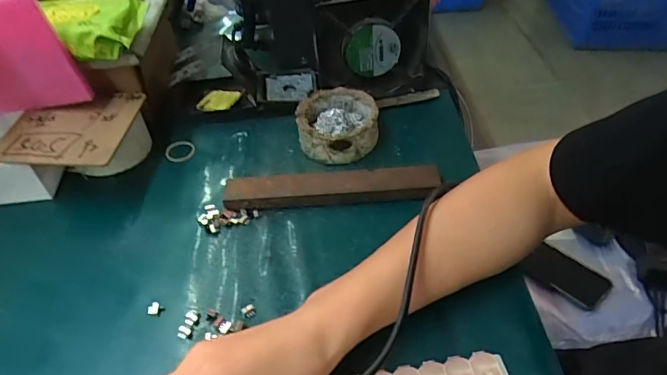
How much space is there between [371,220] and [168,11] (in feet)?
1.31

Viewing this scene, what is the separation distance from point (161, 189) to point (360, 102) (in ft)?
0.74

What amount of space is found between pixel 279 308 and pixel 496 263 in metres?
0.17

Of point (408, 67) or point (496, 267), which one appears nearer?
point (496, 267)

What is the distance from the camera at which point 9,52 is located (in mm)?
435

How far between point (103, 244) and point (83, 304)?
0.07m

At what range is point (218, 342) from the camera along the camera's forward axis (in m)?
0.27

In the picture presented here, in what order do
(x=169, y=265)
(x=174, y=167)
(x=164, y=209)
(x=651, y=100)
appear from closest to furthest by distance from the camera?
(x=651, y=100) → (x=169, y=265) → (x=164, y=209) → (x=174, y=167)

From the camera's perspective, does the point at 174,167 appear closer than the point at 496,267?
No

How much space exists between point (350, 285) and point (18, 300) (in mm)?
269

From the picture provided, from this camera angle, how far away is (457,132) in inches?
20.45

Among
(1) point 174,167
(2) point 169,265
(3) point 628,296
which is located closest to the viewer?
(2) point 169,265

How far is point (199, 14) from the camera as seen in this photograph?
76.4cm

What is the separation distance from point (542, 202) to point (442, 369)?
0.455 feet

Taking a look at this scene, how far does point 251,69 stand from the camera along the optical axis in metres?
0.56

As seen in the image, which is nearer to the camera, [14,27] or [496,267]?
[496,267]

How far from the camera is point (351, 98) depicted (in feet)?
1.69

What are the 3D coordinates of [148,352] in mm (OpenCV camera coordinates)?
(-132, 118, 338)

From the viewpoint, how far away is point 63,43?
445 mm

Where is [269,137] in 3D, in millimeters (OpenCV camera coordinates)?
(-70, -55, 523)

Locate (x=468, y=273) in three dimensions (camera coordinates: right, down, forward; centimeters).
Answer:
(9.6, 6.1, 33.8)

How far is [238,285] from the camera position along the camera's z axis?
38.1 centimetres

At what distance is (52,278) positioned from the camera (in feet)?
1.27
